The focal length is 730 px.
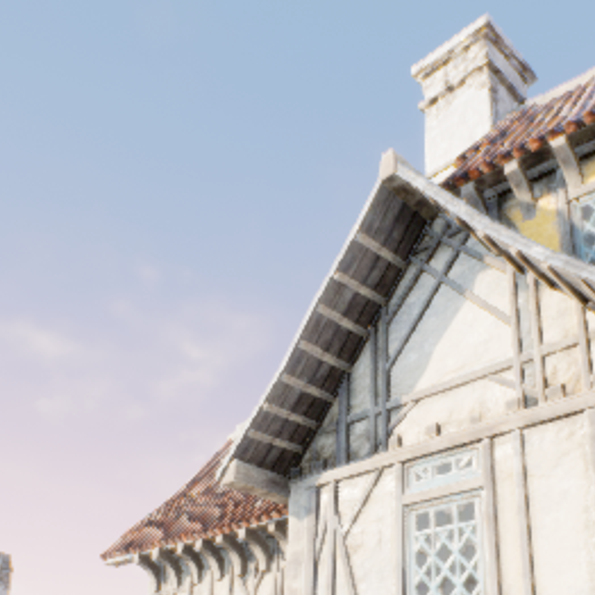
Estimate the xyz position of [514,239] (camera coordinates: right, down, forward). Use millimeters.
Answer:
(1875, -449, 6411)

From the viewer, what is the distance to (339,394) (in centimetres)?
832

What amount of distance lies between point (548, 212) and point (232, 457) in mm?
4203

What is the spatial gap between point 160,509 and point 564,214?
853 centimetres

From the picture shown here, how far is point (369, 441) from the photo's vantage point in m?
7.70

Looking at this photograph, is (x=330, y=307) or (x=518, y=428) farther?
(x=330, y=307)

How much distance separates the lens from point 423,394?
738 cm

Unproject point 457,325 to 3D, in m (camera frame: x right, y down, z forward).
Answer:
(1.65, 0.33, 7.49)

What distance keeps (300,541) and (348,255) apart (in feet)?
10.2

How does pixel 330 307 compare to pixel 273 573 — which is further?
pixel 273 573

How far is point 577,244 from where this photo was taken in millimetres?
7212

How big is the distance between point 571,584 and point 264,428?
3844 millimetres

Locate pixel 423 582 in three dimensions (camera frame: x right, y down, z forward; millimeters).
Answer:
(1141, 2565, 6134)

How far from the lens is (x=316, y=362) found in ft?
26.7

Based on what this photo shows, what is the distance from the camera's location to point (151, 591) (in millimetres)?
11204

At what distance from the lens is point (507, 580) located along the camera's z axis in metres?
5.56

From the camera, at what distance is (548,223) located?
24.8 ft

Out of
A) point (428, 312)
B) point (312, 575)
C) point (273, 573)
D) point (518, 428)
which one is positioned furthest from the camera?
point (273, 573)

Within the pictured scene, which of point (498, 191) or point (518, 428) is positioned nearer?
point (518, 428)

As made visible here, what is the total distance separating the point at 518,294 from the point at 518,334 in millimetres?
456

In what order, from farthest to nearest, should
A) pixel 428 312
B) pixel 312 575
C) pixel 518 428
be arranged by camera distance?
pixel 428 312, pixel 312 575, pixel 518 428

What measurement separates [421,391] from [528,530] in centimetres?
211

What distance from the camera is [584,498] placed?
5.42 meters
